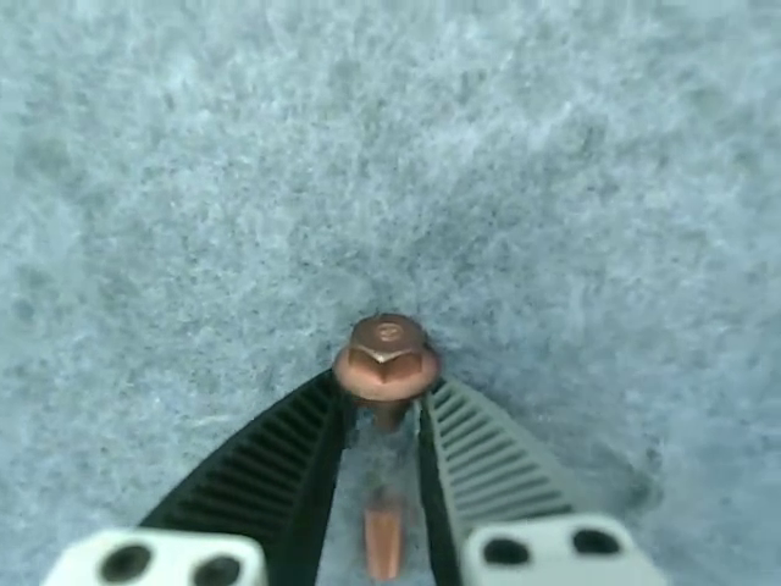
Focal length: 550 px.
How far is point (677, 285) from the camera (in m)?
0.101
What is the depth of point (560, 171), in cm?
9.3
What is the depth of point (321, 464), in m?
0.098
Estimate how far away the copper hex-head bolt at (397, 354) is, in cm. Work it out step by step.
True span ≈ 1.8 cm
Edges: (355, 396), (422, 330)
Span in the image = √((422 − 355)² + (396 − 330)²) = 94 px
Depth = focal length × true span / span in the image = 550 × 1.8 / 94 = 10.5 cm
